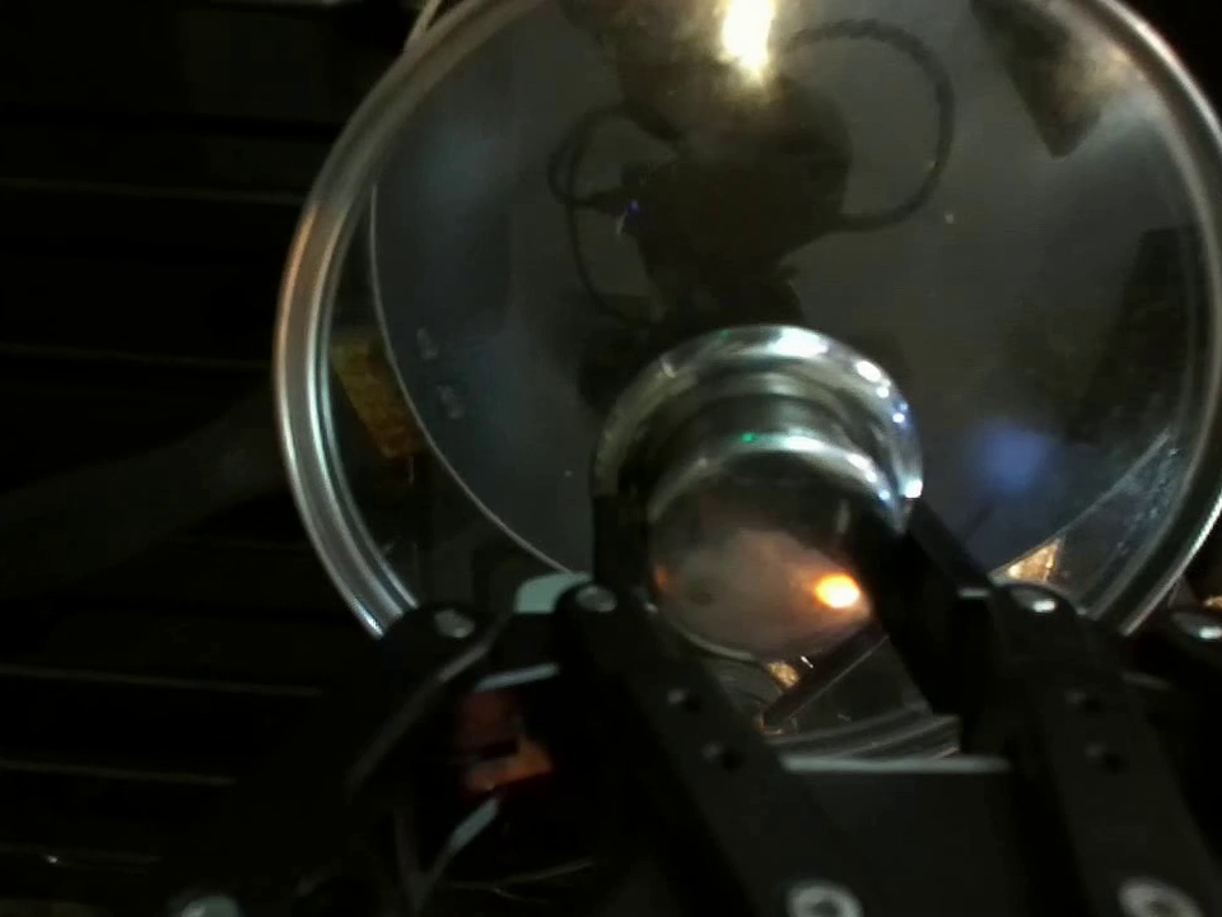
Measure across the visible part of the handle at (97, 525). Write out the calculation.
Physical size: about 2.7 cm
Edges: (75, 472), (114, 565)
Size in the image = sqrt((114 - 75)^2 + (565 - 472)^2) = 101 px
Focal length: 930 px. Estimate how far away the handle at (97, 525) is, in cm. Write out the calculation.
Distance from the camera = focal length * physical size / size in the image = 930 * 2.7 / 101 = 24.9 cm
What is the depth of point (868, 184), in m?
0.174
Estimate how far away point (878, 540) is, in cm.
15.2
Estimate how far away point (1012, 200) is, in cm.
17.3
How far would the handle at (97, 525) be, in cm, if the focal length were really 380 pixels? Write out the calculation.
Distance from the camera = focal length * physical size / size in the image = 380 * 2.7 / 101 = 10.2 cm
